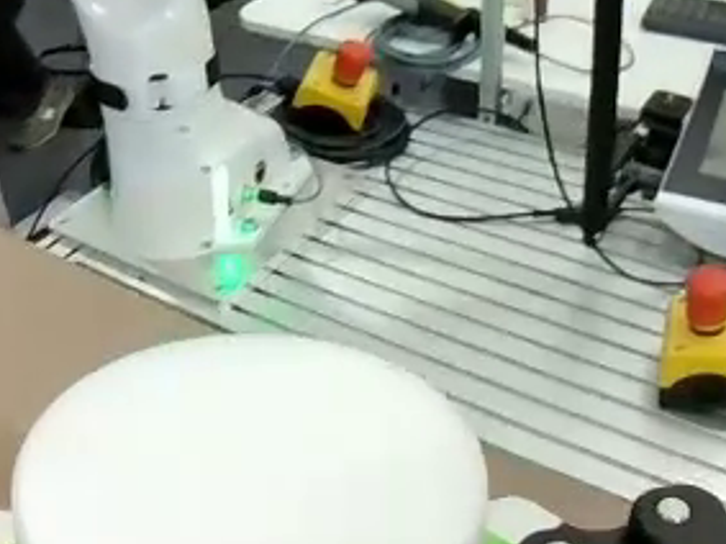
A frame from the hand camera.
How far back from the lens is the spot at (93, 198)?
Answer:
Depth: 0.923 m.
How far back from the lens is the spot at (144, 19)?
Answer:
Depth: 0.729 m.
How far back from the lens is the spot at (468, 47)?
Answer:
Depth: 1.079 m.
